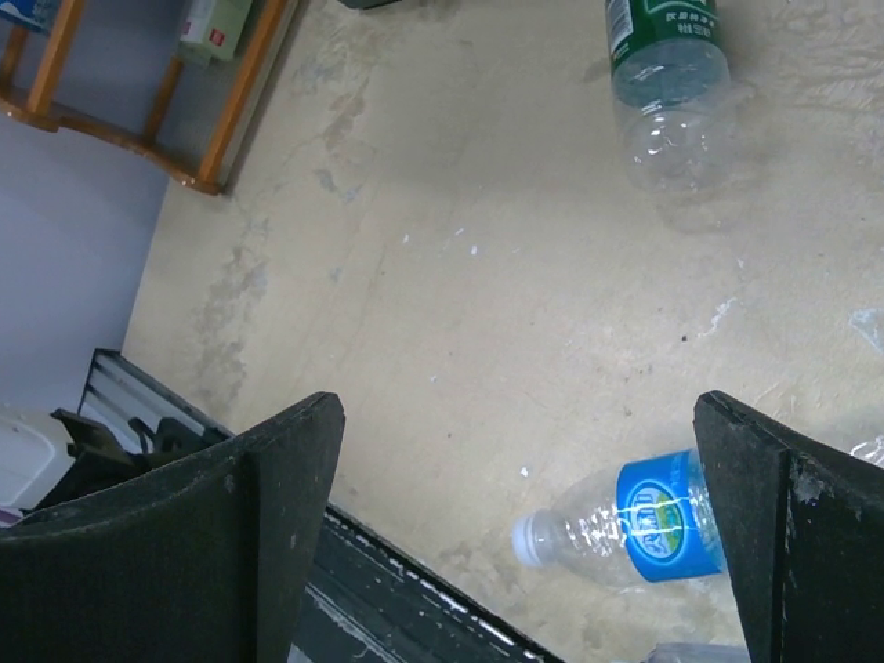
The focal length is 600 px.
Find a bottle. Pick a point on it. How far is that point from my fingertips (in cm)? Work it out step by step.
Where the fingertips would meet: at (517, 403), depth ≈ 15.0 cm
Bottle: at (627, 532), depth ≈ 29.4 cm
Ahead = object depth - fingertip depth = 29.4 - 15.0 = 14.4 cm
Right of the fingertips ≈ 5.3 cm
Down from the fingertips ≈ 7.9 cm
Total distance = sqrt(ahead^2 + right^2 + down^2) = sqrt(14.4^2 + 5.3^2 + 7.9^2) = 17.3 cm
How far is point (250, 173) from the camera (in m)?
0.61
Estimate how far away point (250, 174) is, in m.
0.61
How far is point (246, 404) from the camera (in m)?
0.57
